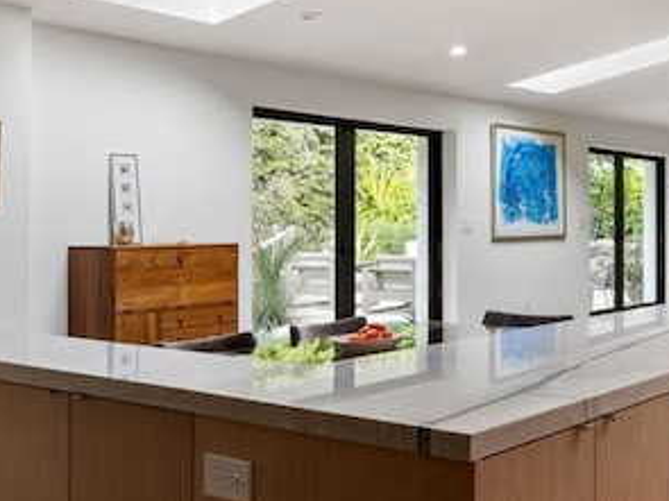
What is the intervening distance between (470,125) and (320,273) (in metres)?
2.13

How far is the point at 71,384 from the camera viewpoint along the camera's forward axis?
202cm

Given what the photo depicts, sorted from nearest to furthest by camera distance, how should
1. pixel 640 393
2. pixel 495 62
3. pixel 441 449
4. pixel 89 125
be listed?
pixel 441 449
pixel 640 393
pixel 89 125
pixel 495 62

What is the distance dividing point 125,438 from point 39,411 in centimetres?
30

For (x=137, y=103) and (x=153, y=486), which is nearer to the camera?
(x=153, y=486)

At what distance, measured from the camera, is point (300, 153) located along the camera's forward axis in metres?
7.18

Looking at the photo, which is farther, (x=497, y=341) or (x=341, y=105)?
(x=341, y=105)

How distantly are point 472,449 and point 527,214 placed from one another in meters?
7.87

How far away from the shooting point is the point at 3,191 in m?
4.99

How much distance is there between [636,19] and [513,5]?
1.11 metres

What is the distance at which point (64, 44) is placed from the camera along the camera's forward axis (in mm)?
5561

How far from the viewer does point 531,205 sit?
9.12 meters

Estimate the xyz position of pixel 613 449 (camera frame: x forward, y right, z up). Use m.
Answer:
(1.72, 0.50, -0.36)

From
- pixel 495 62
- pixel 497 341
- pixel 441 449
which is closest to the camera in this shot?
pixel 441 449

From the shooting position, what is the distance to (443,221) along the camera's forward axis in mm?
8333

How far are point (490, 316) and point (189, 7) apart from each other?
2.47m

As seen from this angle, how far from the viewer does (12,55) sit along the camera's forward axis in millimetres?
4973

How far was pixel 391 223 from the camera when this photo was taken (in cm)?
798

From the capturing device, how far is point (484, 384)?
5.81 ft

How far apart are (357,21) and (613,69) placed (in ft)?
10.7

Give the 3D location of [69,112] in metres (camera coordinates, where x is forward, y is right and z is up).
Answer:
(5.59, -1.47, 0.78)

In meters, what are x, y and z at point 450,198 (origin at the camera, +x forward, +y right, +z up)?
(8.30, 1.00, 0.45)

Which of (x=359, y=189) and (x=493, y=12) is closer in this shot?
(x=493, y=12)
